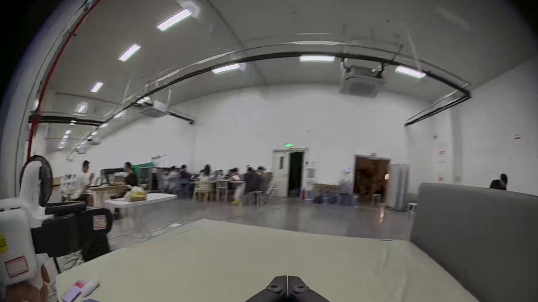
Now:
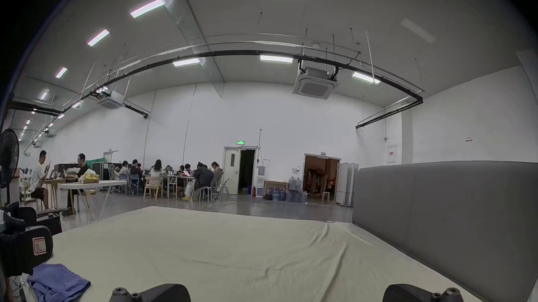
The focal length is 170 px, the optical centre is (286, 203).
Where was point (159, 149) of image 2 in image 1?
[206, 152]
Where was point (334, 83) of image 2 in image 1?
[381, 81]
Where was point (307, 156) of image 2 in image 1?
[356, 157]
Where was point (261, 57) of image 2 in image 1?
[302, 58]
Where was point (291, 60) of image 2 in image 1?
[332, 59]
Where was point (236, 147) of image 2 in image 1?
[284, 149]
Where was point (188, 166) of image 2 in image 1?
[236, 169]
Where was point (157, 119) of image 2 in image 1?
[203, 125]
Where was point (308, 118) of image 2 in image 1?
[355, 117]
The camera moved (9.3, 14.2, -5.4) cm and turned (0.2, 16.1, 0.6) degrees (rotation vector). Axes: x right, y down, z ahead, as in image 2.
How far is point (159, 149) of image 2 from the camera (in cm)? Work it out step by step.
Match in image 1: (206, 152)
Lens distortion: too large to triangulate
Estimated depth ~ 640.2 cm
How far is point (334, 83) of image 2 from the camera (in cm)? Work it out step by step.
Match in image 1: (381, 81)
Lens distortion: too large to triangulate
Estimated depth ~ 340.7 cm
